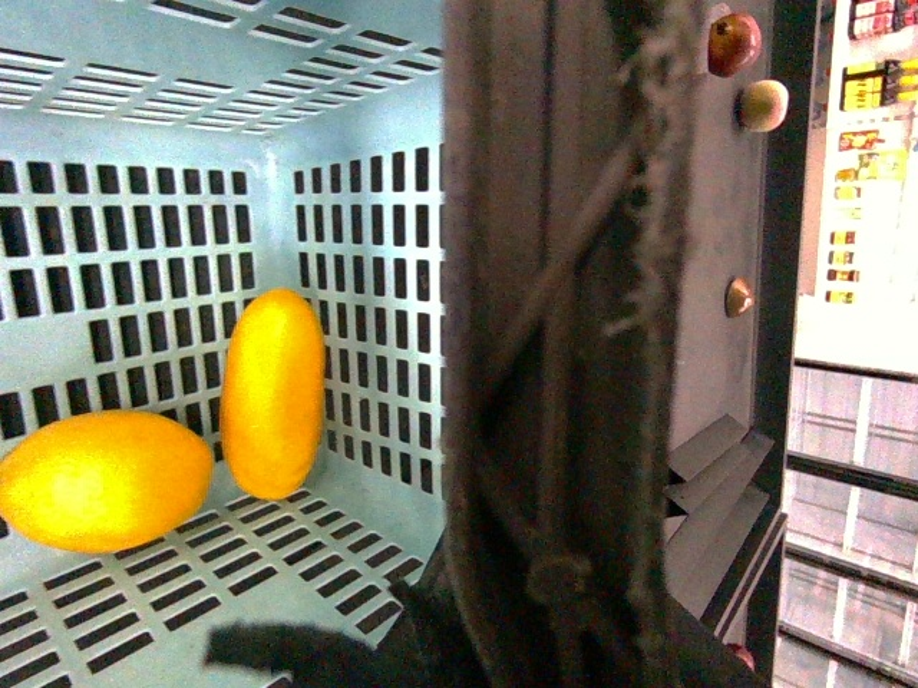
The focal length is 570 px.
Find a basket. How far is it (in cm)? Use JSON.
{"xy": [208, 154], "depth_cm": 29.7}
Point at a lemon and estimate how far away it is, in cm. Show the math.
Position in the image: (106, 480)
Opposite edges: (106, 412), (106, 551)
Size in the image = 551 - 412 = 139 px
Physical size ≈ 6.2 cm
Depth = focal length * physical size / size in the image = 570 * 6.2 / 139 = 25.4 cm
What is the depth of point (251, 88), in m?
0.233
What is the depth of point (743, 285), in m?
1.050
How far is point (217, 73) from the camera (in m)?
0.214
